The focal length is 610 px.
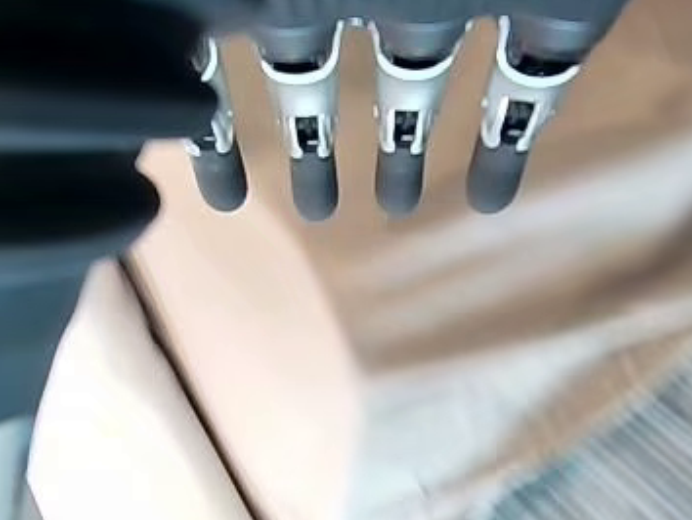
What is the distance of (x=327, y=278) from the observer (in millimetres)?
268

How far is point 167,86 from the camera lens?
0.06 metres

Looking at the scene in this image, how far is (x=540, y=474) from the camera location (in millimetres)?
1065

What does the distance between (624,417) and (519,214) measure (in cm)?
73.4

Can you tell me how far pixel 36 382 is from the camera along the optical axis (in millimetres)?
82

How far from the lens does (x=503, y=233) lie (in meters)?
0.28

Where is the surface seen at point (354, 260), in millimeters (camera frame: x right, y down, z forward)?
(3, 1, 269)

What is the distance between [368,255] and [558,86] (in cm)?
14.2

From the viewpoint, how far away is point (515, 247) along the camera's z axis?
285mm

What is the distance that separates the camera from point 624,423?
0.89 m

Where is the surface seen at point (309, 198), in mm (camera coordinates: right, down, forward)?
(-12, -19, 193)

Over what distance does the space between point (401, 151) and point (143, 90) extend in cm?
11.8

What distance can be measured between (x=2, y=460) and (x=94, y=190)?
0.06 m

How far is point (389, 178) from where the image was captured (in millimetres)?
185

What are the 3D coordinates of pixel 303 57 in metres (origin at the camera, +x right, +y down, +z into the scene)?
(-0.010, -0.045, 0.142)

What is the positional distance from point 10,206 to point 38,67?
0.045ft

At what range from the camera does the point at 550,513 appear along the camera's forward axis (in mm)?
1089
